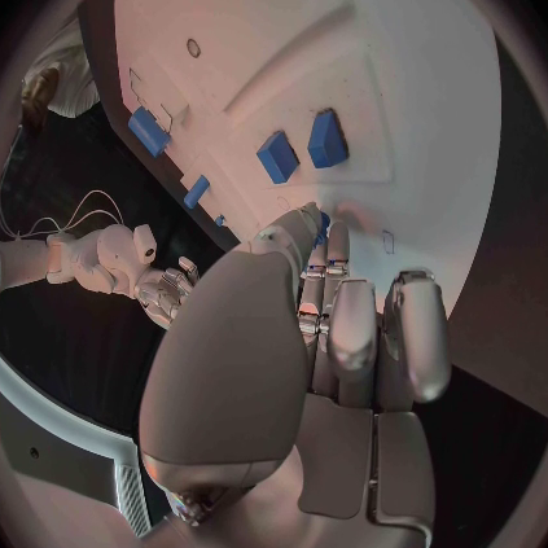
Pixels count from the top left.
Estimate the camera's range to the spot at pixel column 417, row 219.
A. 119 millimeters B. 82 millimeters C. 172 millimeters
B.
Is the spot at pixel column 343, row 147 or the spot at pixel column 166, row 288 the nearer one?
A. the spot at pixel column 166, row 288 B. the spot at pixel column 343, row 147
B.
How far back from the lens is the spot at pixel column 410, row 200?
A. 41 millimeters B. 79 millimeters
B.
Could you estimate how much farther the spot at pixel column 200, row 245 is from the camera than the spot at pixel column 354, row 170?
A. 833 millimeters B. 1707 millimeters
A.
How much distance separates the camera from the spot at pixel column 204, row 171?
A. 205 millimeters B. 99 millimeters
A.
